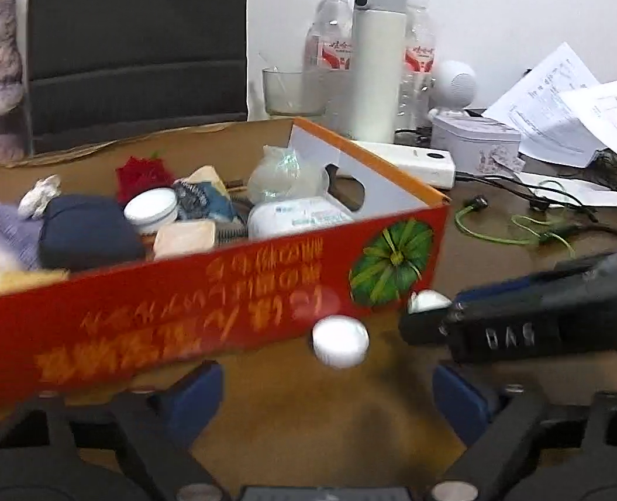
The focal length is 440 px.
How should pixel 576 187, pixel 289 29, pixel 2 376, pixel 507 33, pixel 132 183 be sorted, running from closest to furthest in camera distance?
pixel 2 376 < pixel 132 183 < pixel 576 187 < pixel 289 29 < pixel 507 33

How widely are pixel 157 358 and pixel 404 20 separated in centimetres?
44.2

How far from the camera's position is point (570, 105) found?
51.9cm

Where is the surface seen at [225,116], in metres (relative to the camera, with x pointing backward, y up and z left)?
(-0.469, 0.151, 0.094)

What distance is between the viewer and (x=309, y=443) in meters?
0.179

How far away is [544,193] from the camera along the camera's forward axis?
45.9 cm

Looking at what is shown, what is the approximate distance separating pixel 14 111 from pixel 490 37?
71.8cm

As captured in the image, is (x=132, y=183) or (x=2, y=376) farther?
(x=132, y=183)

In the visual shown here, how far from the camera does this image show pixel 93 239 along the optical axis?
244 mm

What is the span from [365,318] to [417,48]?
0.470m

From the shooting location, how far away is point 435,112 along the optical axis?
0.639m

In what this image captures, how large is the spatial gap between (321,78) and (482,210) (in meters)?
0.266

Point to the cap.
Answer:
[340,341]

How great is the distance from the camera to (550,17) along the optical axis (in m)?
0.645

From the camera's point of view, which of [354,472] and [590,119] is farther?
[590,119]

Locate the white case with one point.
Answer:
[428,301]

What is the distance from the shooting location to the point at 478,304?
163 mm

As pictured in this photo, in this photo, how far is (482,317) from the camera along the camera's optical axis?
0.149 metres

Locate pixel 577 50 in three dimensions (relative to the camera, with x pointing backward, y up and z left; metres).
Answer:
(-0.696, 0.412, -0.538)
